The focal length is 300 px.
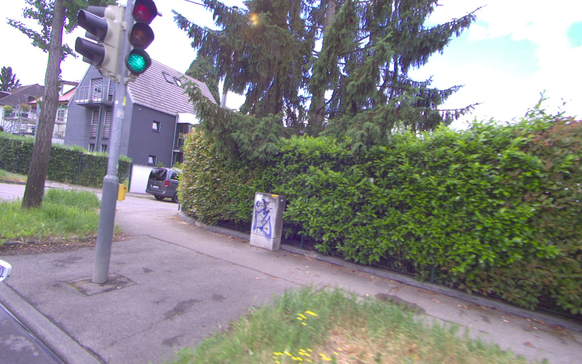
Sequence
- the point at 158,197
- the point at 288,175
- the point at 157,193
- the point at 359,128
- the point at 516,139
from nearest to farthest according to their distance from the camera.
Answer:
the point at 516,139
the point at 359,128
the point at 288,175
the point at 157,193
the point at 158,197

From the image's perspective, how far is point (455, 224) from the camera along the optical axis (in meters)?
4.68

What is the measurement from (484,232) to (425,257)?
96 cm

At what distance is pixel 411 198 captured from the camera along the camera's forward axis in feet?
16.5

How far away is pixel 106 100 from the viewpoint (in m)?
25.1

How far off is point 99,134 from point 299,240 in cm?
2543

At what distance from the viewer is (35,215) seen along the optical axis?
5.81 m

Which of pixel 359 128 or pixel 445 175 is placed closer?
pixel 445 175

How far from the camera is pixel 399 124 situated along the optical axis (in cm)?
541

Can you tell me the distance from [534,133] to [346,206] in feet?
9.91

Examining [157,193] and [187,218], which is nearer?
[187,218]

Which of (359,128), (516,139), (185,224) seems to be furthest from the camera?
(185,224)

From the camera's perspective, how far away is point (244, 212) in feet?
22.8

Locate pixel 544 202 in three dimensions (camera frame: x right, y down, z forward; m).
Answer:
(3.46, 0.16, 4.11)

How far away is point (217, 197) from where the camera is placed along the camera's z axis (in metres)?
7.38

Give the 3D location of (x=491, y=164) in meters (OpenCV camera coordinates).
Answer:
(3.08, -0.38, 4.63)

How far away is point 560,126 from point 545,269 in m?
1.99

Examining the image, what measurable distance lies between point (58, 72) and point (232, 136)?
372 cm

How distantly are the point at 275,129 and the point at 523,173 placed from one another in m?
4.49

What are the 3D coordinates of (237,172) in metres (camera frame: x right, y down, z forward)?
(-1.27, -0.40, 6.96)

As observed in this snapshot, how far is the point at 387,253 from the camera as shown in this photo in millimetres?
5563

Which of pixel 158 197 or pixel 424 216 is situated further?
pixel 158 197

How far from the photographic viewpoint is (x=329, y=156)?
236 inches
